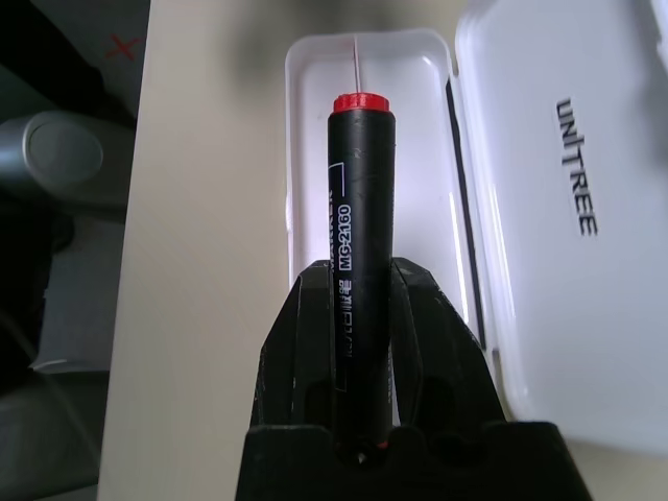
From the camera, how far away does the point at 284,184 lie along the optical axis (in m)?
0.212

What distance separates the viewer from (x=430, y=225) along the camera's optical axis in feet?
0.652

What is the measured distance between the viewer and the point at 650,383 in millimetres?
120

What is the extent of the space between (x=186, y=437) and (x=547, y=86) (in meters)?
0.216

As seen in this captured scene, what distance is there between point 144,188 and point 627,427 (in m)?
0.225

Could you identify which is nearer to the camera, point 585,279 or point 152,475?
point 585,279

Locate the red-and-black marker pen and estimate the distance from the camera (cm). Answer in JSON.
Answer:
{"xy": [362, 240], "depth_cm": 10.9}

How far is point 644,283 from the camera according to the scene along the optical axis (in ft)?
0.410

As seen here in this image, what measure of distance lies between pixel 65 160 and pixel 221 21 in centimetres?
21.0

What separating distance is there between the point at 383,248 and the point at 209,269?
4.66 inches

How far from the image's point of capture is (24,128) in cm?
33.7

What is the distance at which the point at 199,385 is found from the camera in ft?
0.625

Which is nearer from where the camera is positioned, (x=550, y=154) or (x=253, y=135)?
(x=550, y=154)

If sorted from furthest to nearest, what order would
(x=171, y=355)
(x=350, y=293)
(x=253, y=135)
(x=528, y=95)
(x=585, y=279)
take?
(x=253, y=135)
(x=171, y=355)
(x=528, y=95)
(x=585, y=279)
(x=350, y=293)

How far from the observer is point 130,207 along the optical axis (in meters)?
0.212

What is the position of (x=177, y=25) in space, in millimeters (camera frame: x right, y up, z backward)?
(-86, 129, -235)

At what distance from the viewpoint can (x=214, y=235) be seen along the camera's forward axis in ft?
0.679

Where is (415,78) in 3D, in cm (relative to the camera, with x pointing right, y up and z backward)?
(4.7, 9.1, -21.7)
